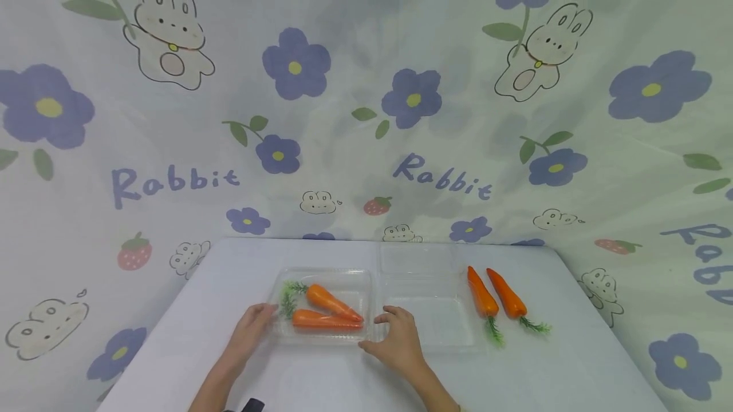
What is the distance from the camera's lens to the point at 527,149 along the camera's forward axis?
1.857 ft

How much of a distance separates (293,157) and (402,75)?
0.965 ft

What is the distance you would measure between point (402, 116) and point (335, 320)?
490mm

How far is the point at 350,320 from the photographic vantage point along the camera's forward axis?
572 millimetres

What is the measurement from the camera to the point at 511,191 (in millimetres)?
659

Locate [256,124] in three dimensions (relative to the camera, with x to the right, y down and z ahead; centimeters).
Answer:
(-25.1, -18.5, 54.9)

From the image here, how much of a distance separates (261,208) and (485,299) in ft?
2.030

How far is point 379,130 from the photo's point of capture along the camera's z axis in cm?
55.5

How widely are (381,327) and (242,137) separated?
52.4cm

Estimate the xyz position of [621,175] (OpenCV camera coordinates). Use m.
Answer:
(0.525, -0.073, 0.576)

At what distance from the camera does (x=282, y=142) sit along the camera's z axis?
0.569 m

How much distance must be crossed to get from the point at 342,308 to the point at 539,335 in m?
0.432

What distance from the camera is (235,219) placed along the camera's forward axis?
0.753 m

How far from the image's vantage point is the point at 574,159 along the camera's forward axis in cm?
57.4

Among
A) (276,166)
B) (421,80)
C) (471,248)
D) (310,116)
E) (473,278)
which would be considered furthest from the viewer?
(471,248)

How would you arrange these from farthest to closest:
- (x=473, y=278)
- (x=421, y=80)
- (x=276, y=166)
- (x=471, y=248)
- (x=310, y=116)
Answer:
(x=471, y=248) → (x=473, y=278) → (x=276, y=166) → (x=310, y=116) → (x=421, y=80)

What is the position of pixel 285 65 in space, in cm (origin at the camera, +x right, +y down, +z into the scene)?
(-16.0, -27.0, 46.2)

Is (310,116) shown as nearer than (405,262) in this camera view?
Yes

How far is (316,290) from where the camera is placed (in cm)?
61.6

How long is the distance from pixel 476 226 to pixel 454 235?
0.071 metres

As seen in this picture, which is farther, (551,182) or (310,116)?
(551,182)

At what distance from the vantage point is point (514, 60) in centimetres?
45.2

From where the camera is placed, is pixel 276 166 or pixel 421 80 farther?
pixel 276 166
